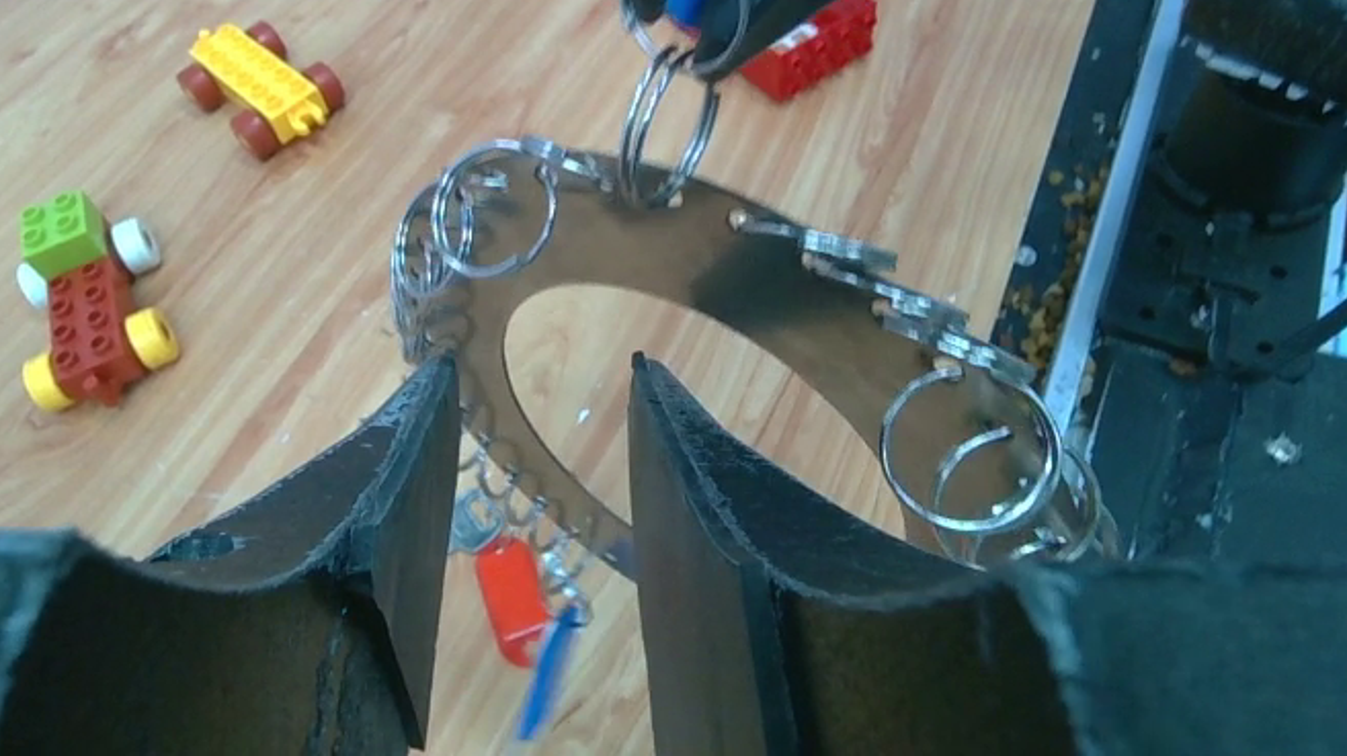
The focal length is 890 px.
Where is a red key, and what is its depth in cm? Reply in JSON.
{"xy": [509, 580], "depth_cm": 32.4}
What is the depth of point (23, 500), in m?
0.382
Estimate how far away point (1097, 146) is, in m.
0.418
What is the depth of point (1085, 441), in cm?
33.2
